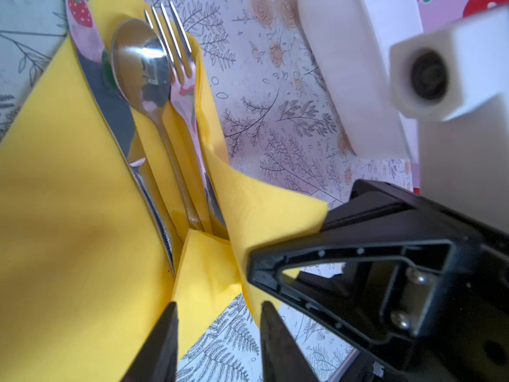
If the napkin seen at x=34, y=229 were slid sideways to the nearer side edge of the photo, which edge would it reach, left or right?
left
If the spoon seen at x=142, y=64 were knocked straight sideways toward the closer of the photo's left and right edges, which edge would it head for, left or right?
left
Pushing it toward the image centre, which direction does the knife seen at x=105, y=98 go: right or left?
right
